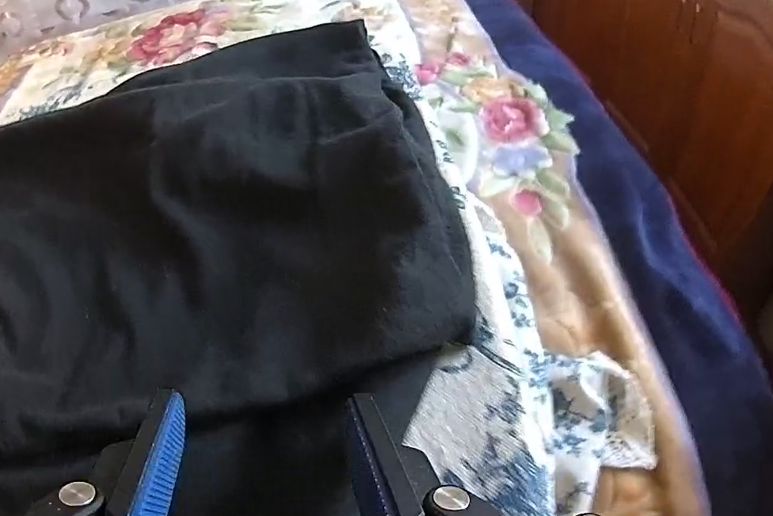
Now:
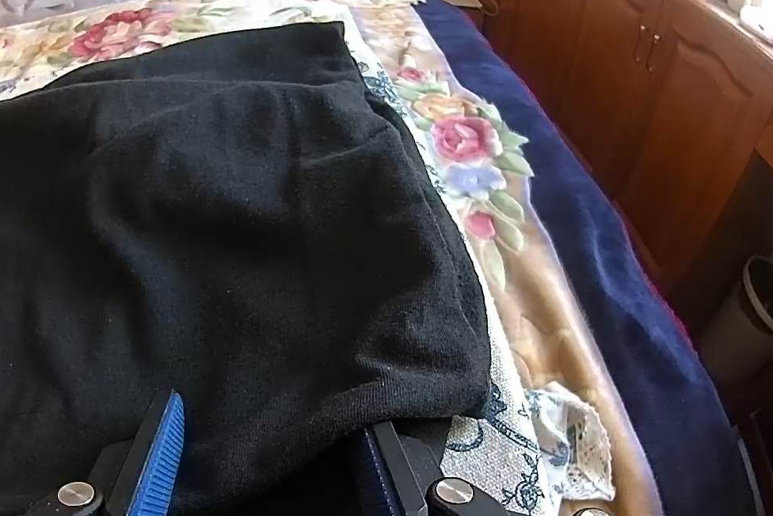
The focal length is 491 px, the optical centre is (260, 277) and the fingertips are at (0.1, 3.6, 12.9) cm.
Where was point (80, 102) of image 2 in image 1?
[137, 104]
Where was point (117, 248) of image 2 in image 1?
[171, 218]
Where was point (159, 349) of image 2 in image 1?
[205, 293]
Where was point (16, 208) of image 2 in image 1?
[89, 197]
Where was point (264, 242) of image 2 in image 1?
[287, 204]
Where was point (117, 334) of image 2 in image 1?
[172, 284]
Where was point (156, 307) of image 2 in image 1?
[203, 261]
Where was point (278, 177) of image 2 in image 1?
[299, 153]
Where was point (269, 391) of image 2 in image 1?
[293, 328]
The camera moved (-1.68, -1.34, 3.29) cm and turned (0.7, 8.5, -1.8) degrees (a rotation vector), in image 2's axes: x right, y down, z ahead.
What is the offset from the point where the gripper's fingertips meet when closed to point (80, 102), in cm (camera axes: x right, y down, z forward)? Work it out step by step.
Match in image 1: (137, 104)
Lens distortion: too large to triangulate
Estimated depth ≈ 18.3 cm
Right of the camera ≈ -7.4 cm
Down from the camera ≈ -7.2 cm
From the fingertips = (right, down, depth) - fingertips = (-7.4, -7.2, 18.3) - (0.1, 3.6, 12.9) = (-7.5, -10.8, 5.4) cm
Between the fingers? no
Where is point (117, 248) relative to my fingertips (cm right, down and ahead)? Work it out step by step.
Match in image 1: (171, 218)
Lens distortion: small
Corrected for the turn = (171, 218) rotated by (-0.7, -8.5, 1.8) degrees = (95, 218)
Shift in y = 218 - 248 = -30 px
Pixels from centre = 218 - 277 = -59 px
Depth = (focal length · move down - pixels from centre · move ahead) / shift = (491 · (-1.34) - (-59) · 3.29) / (-30) = (-657.94 - (-194.11)) / (-30) = -463.83 / (-30) = 15.5 cm
Right of the camera ≈ -4.7 cm
Down from the camera ≈ -1.0 cm
From the fingertips = (right, down, depth) - fingertips = (-4.7, -1.0, 15.5) - (0.1, 3.6, 12.9) = (-4.8, -4.6, 2.6) cm
Between the fingers? no
